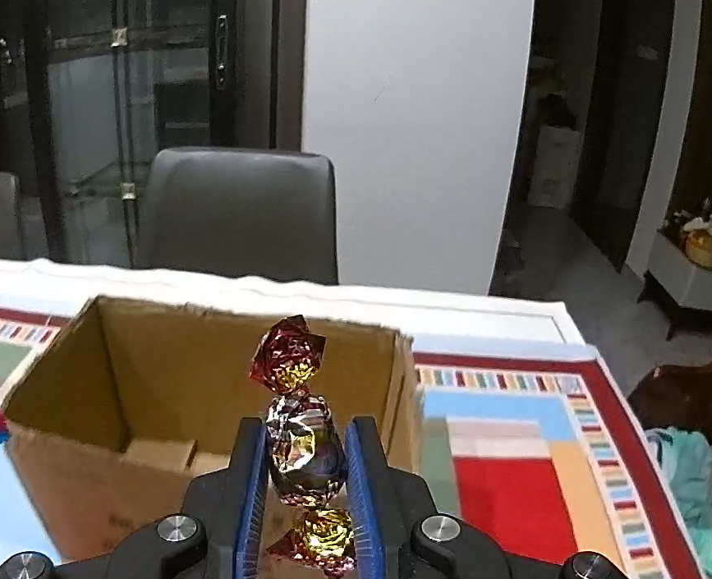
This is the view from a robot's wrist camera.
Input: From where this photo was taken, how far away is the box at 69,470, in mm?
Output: 224 mm.
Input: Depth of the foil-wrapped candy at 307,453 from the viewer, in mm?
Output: 105 mm.
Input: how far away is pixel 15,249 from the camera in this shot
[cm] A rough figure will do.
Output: 76 cm.
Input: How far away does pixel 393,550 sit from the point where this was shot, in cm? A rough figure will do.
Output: 7 cm.
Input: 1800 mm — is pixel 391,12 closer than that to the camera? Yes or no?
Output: Yes.
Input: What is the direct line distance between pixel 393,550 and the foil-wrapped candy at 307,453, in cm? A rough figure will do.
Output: 4 cm.
